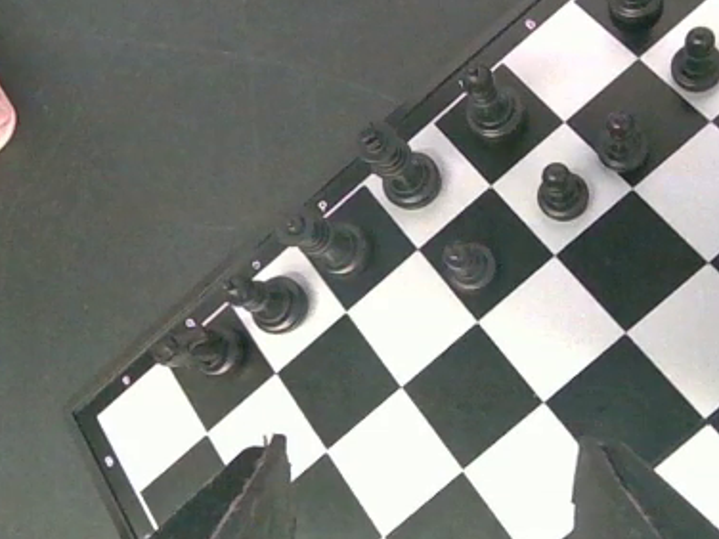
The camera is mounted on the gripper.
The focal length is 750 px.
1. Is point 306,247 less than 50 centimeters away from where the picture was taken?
yes
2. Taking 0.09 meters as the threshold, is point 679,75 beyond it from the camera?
yes
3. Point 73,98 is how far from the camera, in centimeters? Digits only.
34.1
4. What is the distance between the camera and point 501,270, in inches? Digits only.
9.2
